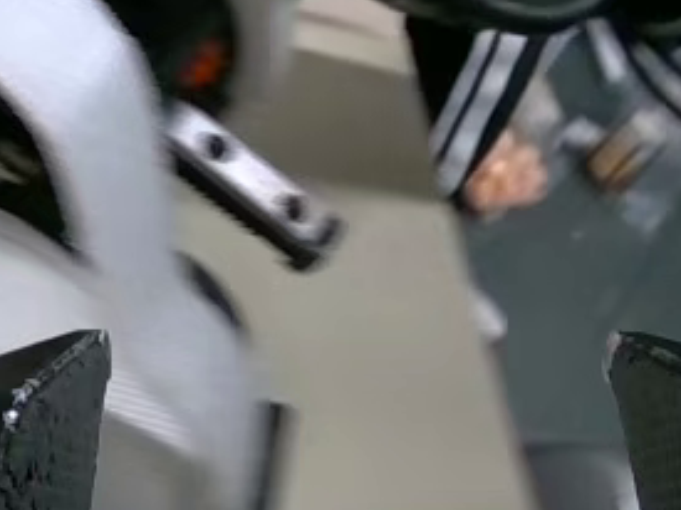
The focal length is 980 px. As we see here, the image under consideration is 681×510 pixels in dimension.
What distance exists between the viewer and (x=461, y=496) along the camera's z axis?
0.245 m

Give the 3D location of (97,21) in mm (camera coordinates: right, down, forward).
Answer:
(-34, -32, 133)

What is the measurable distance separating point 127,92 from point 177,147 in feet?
0.188

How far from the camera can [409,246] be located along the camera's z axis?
0.978 feet

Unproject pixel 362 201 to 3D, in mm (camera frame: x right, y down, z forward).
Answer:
(6, -16, 302)

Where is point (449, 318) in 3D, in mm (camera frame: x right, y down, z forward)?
(31, 18, 285)

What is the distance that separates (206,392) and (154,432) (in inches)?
0.44

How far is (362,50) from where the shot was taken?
353 millimetres

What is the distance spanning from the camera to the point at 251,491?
0.514ft

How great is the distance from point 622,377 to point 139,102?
7.6 centimetres

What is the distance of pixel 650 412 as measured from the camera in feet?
0.324

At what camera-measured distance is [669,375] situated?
9.4 centimetres

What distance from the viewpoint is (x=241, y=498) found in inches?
6.04

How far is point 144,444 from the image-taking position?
142 millimetres

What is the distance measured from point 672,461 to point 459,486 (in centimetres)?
15.9

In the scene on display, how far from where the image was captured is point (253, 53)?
0.207 m
